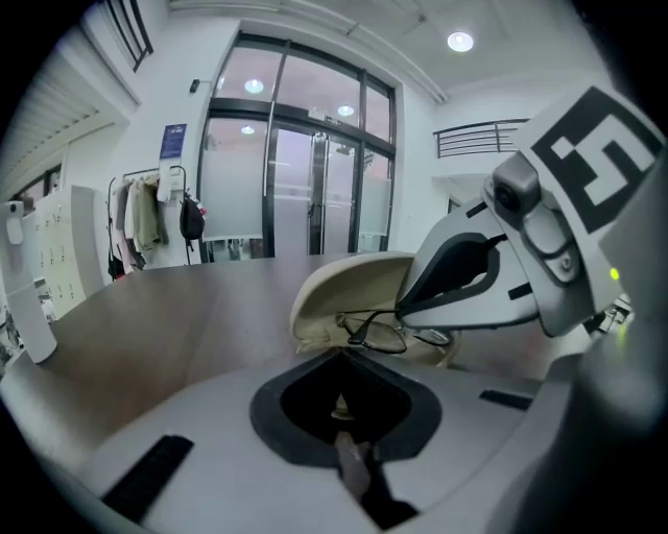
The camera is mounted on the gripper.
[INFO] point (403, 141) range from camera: 2.47 m
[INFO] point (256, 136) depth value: 1.65 m
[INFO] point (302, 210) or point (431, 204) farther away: point (431, 204)
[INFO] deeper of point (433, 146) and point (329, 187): point (433, 146)
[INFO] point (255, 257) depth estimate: 2.19 m
